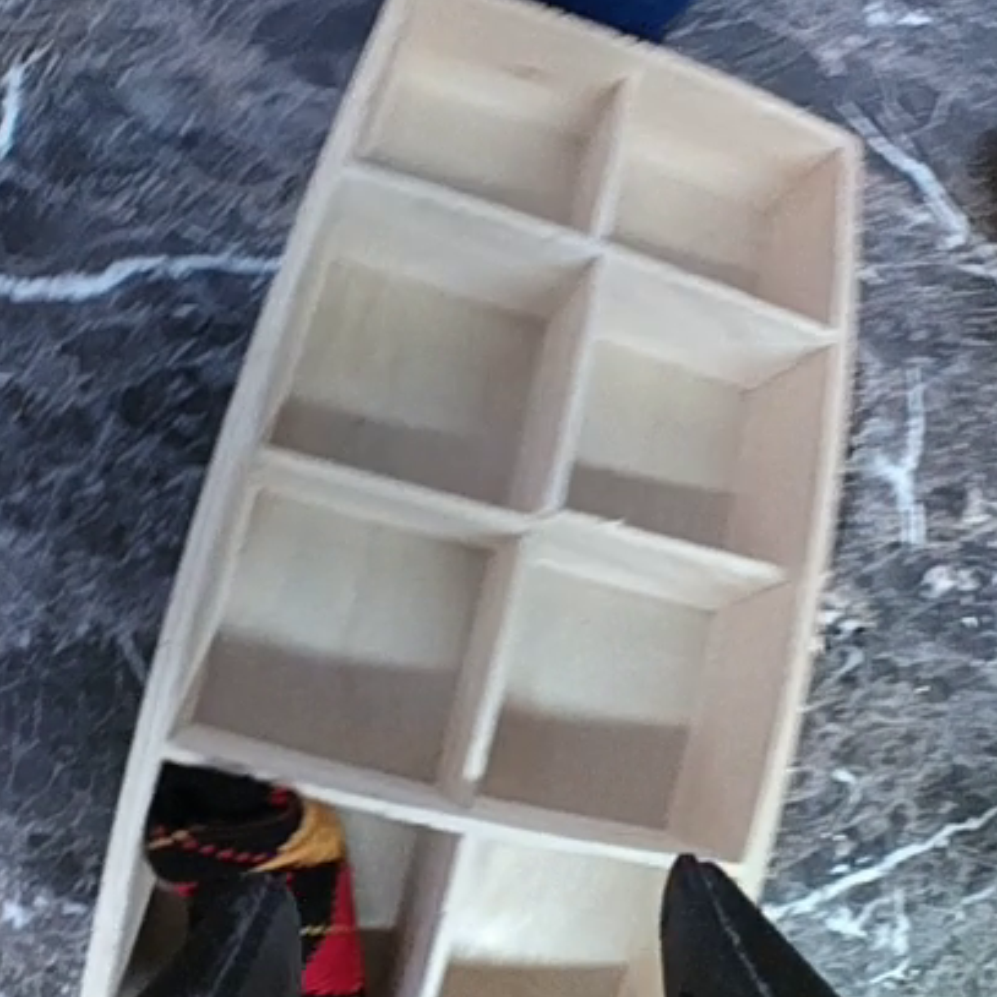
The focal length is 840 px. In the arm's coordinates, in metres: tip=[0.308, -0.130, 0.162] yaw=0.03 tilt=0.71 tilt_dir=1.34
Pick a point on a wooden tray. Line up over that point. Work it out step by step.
Wooden tray: at (496, 594)
Going straight down, the gripper lands at: (386, 803)
Error right in the picture ≈ 0.033 m
Error up in the picture ≈ 0.051 m
Picture right, in the arm's axes = (cos(yaw), sin(yaw)) = (cos(0.03), sin(0.03)) = (1.000, 0.030)
Picture up, in the arm's axes = (-sin(yaw), cos(yaw)) = (-0.030, 1.000)
Move = error right · picture right + error up · picture up = 0.033 · (1.000, 0.030) + 0.051 · (-0.030, 1.000) = (0.031, 0.052) m
Goal = tip + move = (0.308, -0.130) + (0.031, 0.052) = (0.339, -0.078) m
Length of the move = √(0.031² + 0.052²) = 0.061 m
Lined up before moving (within 0.02 m)? 0.061 ≥ 0.02, so no
